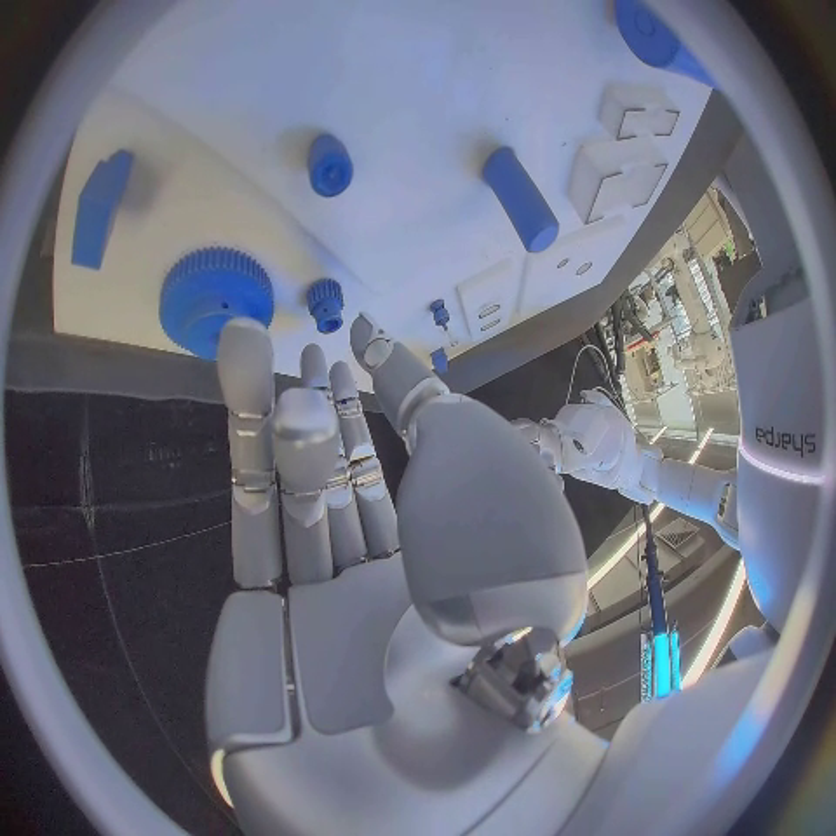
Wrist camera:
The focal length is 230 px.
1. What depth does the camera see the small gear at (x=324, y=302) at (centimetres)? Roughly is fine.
13
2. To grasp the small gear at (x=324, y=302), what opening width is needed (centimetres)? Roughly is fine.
2
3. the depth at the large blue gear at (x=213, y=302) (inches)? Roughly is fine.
3
